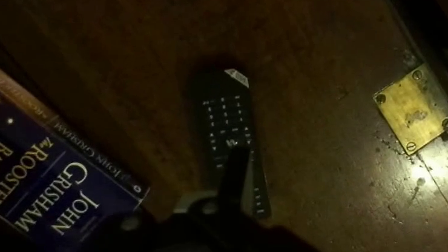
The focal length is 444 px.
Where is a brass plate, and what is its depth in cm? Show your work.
Pixel: (414, 111)
Endpoints: (390, 126), (443, 93)
Size in pixels = √((443 − 390)² + (126 − 93)²) = 62 px
True size ≈ 6.6 cm
Distance = focal length × true size ÷ size in pixels = 444 × 6.6 ÷ 62 = 47.3 cm
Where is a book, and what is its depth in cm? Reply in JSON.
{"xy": [30, 164], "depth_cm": 41.7}
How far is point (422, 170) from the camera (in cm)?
48.8
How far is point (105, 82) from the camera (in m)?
0.44
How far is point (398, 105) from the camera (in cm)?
47.0
